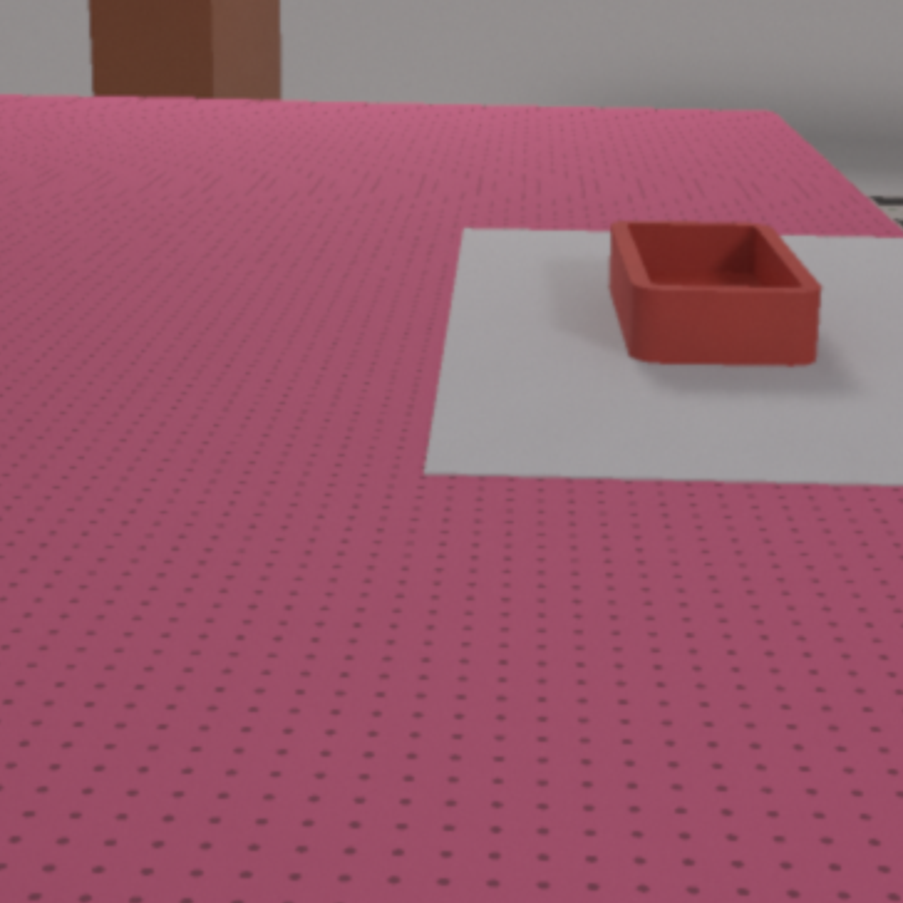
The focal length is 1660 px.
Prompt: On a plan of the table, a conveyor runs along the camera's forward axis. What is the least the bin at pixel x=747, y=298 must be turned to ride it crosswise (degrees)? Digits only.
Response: 89

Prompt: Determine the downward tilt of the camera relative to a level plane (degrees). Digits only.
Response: 19

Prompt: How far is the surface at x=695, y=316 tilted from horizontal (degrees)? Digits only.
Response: 90

